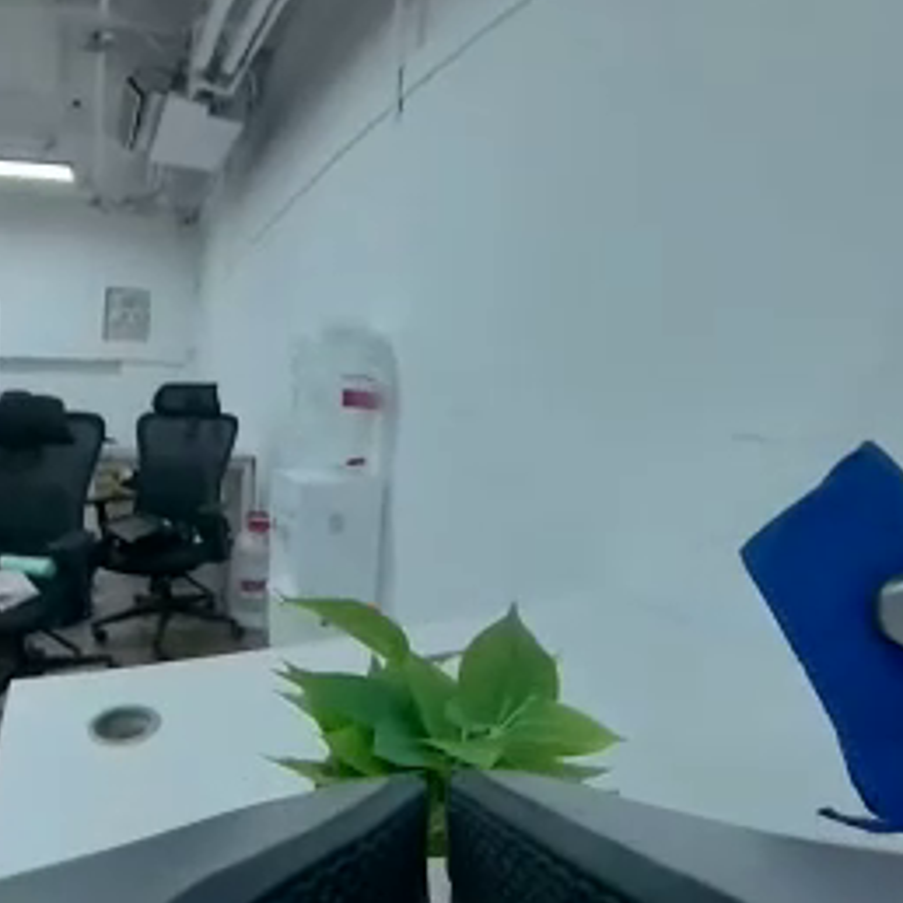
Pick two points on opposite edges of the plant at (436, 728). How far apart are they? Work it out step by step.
Actual size ≈ 14.1 cm
Edges: (313, 721), (614, 740)
Apparent size = √((614 - 313)² + (740 - 721)²) = 302 px
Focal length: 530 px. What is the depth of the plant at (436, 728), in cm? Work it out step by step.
Depth = focal length · actual size / apparent size = 530 · 14.1 / 302 = 24.7 cm
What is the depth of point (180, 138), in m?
2.858
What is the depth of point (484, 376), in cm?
128.5
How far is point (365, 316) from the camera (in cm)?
181.4
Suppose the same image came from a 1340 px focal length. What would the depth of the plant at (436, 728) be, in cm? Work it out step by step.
Depth = focal length · actual size / apparent size = 1340 · 14.1 / 302 = 62.6 cm
